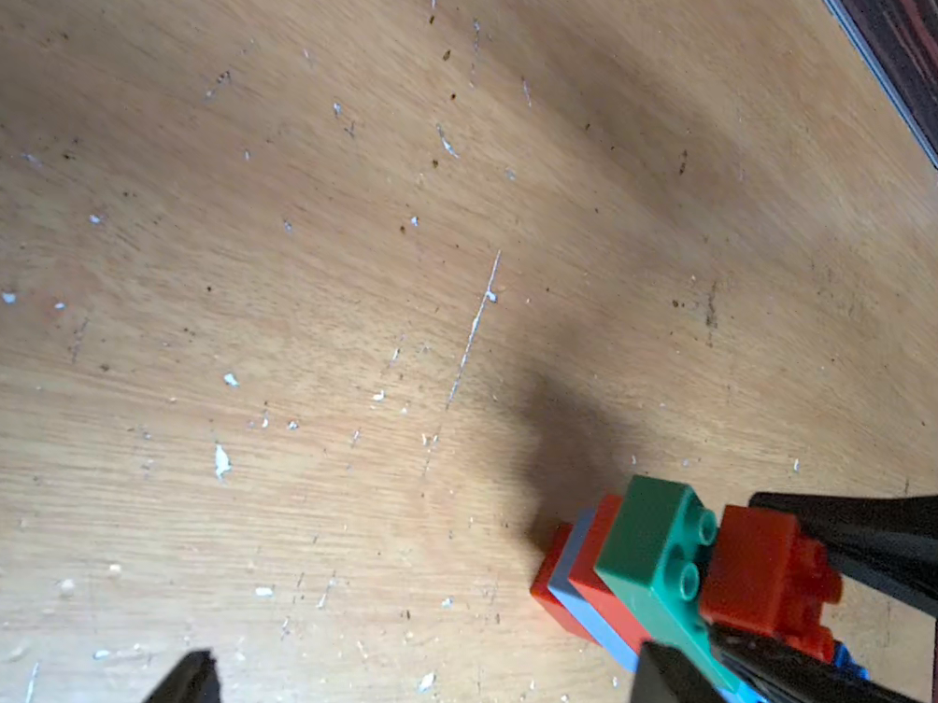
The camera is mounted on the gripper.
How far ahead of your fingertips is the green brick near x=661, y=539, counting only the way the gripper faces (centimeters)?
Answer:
7.6
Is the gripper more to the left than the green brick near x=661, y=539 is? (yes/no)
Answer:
yes
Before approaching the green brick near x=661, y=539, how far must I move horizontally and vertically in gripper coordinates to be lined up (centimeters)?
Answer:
right: 7.2; down: 4.9
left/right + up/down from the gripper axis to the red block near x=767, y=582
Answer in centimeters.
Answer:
right: 9.7; down: 5.1
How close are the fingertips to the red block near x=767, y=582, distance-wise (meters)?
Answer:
0.126
